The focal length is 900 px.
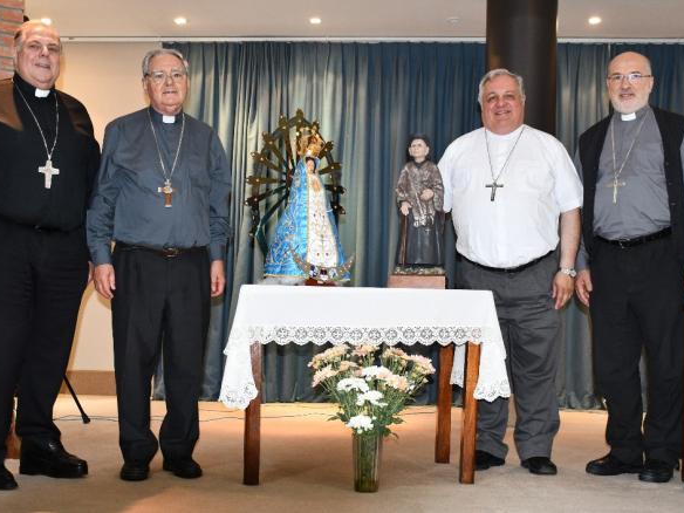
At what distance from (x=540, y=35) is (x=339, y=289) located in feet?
9.64

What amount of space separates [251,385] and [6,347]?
97cm

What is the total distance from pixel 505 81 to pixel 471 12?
2900 mm

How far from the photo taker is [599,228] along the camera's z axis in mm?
4141

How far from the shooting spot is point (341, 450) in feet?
15.4

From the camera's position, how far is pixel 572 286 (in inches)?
162

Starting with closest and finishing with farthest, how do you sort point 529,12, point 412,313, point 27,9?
1. point 412,313
2. point 529,12
3. point 27,9

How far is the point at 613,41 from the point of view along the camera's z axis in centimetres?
754

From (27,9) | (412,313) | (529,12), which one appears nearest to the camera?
(412,313)

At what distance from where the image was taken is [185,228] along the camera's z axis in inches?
147

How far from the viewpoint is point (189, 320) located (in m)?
3.79

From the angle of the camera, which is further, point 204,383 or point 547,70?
point 204,383

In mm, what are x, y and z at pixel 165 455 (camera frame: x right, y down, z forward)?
(-748, 843, 3819)

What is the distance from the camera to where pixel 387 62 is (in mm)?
7584

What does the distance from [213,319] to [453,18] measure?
3.06 m

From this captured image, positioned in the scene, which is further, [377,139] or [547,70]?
[377,139]

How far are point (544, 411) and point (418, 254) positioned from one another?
3.01 ft

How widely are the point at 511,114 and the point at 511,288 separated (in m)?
0.81

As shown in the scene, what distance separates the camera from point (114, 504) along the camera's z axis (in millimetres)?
3253

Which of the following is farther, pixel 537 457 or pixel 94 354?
pixel 94 354

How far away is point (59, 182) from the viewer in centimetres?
366

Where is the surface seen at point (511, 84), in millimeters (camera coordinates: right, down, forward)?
(779, -790, 4163)

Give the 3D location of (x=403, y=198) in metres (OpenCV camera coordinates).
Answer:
(0.28, -0.26, 4.09)
